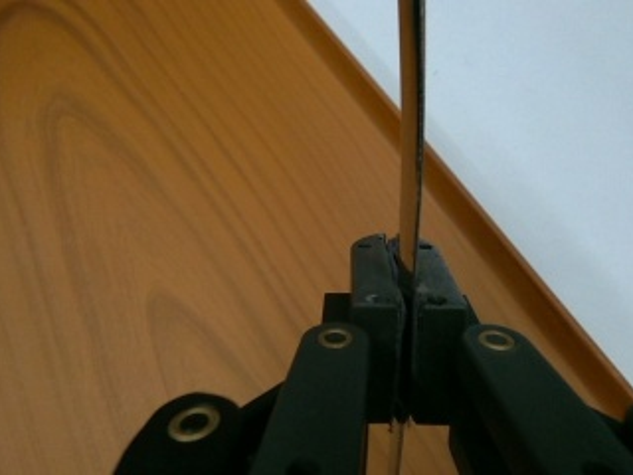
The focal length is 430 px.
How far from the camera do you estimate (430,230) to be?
0.165 m

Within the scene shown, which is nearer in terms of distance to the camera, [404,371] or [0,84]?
[404,371]

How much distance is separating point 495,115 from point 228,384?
6.25 inches

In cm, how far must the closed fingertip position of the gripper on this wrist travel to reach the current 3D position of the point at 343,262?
5.0

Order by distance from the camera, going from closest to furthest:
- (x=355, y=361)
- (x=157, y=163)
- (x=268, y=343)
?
(x=355, y=361) < (x=268, y=343) < (x=157, y=163)

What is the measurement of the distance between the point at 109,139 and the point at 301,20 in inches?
4.07

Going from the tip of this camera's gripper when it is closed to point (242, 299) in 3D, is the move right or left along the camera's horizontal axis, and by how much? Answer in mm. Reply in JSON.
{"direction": "left", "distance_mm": 43}

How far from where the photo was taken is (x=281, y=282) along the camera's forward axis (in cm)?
15.9

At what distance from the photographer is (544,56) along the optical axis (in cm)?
20.4

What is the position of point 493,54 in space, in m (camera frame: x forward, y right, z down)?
(0.205, 0.087, -0.090)

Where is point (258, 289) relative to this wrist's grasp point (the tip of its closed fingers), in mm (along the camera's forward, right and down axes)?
(47, -38, 13)

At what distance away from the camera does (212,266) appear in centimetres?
16.3

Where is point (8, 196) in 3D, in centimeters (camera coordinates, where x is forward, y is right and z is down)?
(17.8, -12.1, -1.6)

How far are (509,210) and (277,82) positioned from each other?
0.116 m

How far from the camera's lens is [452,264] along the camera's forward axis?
0.159 meters

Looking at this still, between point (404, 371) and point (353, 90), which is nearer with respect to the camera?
point (404, 371)

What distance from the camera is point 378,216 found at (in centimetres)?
16.8

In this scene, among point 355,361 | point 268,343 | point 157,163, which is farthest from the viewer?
point 157,163

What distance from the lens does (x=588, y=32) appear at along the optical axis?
21.1cm

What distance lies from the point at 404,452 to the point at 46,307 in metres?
0.132

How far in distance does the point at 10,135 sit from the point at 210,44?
0.094 m

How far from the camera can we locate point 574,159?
0.181 m

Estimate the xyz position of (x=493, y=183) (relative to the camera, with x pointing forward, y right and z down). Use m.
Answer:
(0.177, 0.075, -0.023)

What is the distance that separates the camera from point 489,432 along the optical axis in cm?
6.2

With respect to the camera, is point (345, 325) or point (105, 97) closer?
point (345, 325)

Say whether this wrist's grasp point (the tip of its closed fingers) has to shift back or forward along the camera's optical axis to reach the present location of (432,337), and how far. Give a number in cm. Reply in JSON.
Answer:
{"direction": "back", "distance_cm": 3.6}

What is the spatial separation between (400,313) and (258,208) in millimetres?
104
